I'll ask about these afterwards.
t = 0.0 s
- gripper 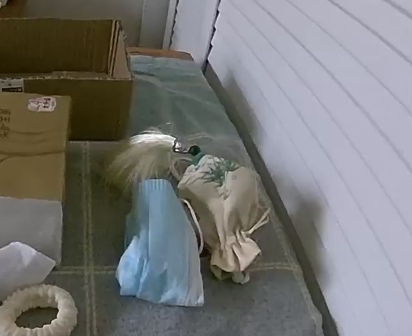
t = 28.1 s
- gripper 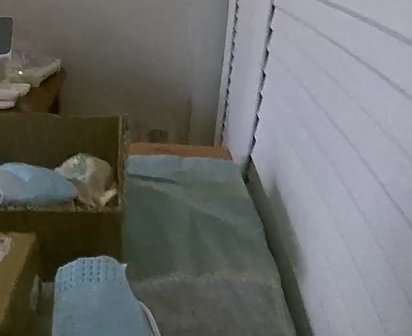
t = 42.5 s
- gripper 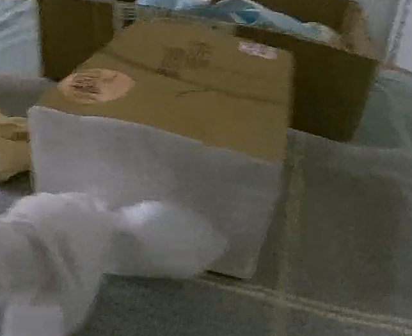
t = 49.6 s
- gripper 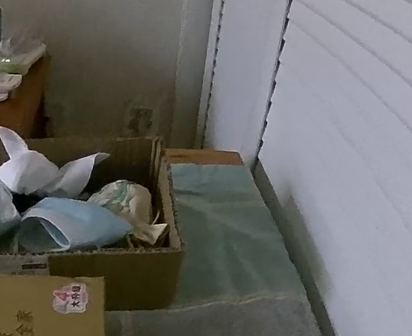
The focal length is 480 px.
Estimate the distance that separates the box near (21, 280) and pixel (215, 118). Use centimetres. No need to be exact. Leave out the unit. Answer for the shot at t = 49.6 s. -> 72
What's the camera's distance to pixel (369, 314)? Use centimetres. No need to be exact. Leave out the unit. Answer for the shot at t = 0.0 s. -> 28
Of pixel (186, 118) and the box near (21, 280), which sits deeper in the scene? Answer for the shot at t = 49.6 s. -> pixel (186, 118)
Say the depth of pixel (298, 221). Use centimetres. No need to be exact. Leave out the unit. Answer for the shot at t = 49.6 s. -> 46
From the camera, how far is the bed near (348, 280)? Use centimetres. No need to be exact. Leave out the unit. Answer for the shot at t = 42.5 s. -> 20
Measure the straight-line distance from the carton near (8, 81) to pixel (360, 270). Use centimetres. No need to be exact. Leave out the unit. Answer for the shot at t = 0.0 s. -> 30
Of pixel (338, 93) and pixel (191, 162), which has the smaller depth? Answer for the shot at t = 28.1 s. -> pixel (338, 93)
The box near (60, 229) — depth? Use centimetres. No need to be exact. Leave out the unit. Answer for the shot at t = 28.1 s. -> 28
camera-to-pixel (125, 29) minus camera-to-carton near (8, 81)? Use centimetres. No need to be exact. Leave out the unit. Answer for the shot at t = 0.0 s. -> 77
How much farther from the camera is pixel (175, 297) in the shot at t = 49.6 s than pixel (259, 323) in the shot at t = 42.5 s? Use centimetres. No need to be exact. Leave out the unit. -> 18
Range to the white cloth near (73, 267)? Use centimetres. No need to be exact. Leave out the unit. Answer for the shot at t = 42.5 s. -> 14
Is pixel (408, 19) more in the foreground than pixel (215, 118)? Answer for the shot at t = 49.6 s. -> Yes.
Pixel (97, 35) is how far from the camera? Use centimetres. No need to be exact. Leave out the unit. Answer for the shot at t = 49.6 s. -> 97
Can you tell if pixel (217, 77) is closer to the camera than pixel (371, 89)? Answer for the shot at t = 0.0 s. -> No.
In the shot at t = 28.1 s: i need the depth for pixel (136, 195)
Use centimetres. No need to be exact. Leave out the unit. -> 41
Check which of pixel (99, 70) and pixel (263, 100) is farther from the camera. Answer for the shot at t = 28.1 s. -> pixel (99, 70)
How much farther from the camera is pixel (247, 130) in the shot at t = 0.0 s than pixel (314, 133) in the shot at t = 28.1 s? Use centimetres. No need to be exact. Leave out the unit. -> 16
